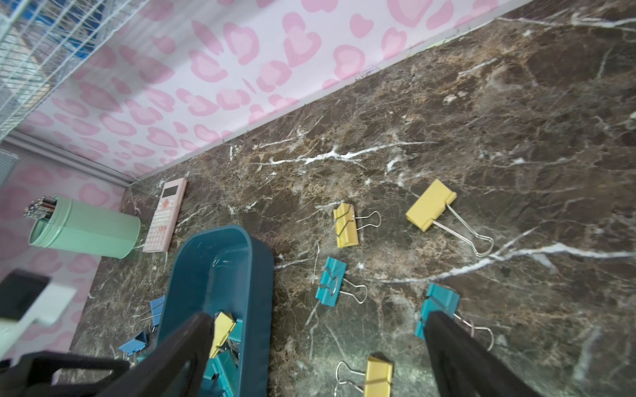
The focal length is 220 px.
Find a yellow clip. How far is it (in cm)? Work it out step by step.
Location: (438, 196)
Opposite edges: (414, 224), (446, 187)
Span in pixels = √((446 - 414)² + (224 - 187)²) = 49 px
True span ≈ 5.2 cm
Distance = focal length · true span / span in pixels = 220 · 5.2 / 49 = 23.3 cm
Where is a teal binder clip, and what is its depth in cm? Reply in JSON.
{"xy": [332, 279], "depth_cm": 26.7}
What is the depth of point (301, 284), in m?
0.307
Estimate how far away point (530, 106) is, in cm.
24.6
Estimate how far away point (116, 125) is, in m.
0.541
